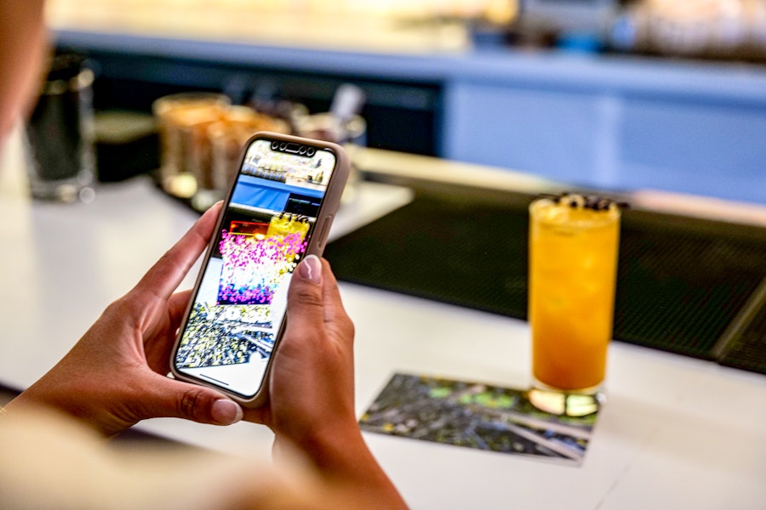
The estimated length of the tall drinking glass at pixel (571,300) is 14.0 cm.
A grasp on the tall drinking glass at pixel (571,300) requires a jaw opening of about 5.4 cm.
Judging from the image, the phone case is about 15.0 cm long.
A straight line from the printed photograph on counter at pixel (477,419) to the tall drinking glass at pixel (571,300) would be 9.7 cm long.
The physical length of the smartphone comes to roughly 14.9 cm.
